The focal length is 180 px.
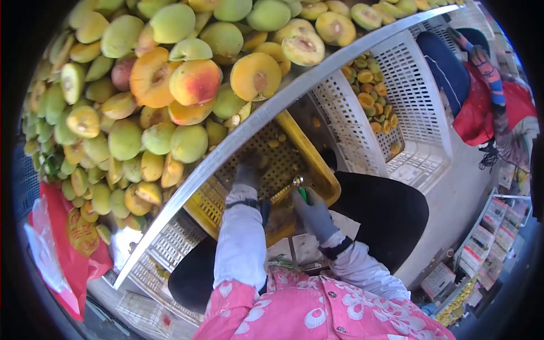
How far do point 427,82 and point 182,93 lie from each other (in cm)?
66.4

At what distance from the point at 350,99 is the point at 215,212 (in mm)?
492

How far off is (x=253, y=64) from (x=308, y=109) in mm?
466

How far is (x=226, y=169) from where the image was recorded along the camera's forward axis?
2.172 feet

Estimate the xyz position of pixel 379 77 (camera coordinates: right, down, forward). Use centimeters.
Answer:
(40.6, -40.6, 53.4)

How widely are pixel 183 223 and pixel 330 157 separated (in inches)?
27.38

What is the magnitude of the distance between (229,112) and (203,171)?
0.088m

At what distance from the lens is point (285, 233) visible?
0.488 metres

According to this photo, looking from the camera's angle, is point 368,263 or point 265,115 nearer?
point 265,115

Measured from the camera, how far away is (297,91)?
0.196 metres

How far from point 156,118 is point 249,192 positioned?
0.273 metres

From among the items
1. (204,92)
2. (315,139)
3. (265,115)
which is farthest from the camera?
(315,139)

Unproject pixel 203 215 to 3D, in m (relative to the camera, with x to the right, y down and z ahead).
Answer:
(-0.209, 0.103, 0.442)

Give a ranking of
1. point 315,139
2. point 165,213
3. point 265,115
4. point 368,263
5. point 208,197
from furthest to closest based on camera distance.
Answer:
1. point 315,139
2. point 208,197
3. point 368,263
4. point 165,213
5. point 265,115

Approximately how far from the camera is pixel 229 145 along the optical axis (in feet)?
0.684

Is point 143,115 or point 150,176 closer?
point 143,115

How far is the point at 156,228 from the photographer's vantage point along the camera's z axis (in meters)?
0.241

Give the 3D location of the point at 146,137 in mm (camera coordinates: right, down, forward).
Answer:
(-177, -53, 178)

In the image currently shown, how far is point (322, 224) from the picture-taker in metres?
0.359

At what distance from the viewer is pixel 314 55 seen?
0.175m

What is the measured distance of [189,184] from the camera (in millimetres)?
219

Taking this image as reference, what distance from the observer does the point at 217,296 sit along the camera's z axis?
22.3 centimetres
